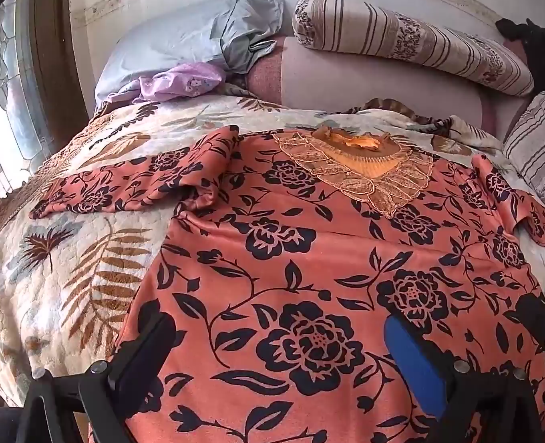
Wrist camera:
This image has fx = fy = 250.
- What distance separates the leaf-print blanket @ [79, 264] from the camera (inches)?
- Its depth is about 8.2in.
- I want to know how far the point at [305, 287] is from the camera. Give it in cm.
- Its depth is about 19.6cm.
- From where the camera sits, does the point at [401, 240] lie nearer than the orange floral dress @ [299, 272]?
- no
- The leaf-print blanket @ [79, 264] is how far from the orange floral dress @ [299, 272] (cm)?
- It's about 24.0cm.
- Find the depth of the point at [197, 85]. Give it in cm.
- Roughly 53.2cm from the viewpoint.
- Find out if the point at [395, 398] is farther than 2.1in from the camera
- yes
